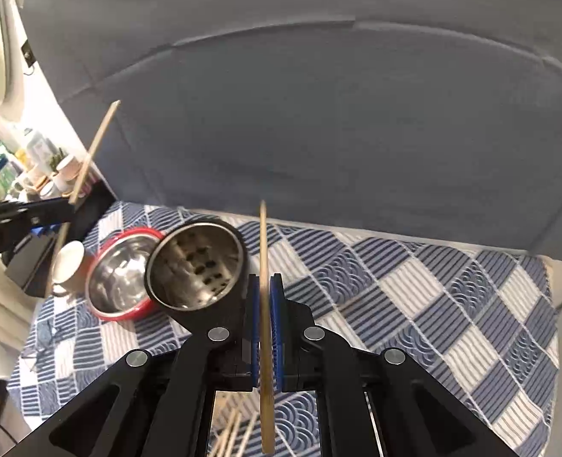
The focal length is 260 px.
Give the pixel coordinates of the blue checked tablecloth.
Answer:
[409, 318]

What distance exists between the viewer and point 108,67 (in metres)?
0.280

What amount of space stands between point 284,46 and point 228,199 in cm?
28.8

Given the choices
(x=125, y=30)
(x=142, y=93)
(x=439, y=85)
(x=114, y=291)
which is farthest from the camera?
(x=114, y=291)

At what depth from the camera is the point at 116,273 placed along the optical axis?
41.1 centimetres

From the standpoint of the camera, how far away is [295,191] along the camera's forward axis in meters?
0.394

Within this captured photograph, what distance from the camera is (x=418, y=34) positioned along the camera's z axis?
0.558 ft

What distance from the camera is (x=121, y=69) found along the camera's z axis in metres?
0.280

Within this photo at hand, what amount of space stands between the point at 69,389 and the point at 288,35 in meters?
0.616

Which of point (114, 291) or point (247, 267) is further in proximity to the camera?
point (114, 291)

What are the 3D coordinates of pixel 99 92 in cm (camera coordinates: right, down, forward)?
(-30.6, -23.1, 32.5)

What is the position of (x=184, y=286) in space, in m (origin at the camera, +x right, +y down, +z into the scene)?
(-0.110, 0.068, 0.286)

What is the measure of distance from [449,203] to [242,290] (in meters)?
0.300

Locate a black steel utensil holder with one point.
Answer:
(196, 267)

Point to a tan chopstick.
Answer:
(265, 258)

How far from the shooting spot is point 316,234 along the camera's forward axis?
1.434ft

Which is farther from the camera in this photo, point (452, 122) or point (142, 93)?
point (142, 93)

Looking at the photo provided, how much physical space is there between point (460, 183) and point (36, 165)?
3.286 ft

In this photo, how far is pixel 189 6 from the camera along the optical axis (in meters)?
0.199

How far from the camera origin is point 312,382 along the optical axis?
69 mm
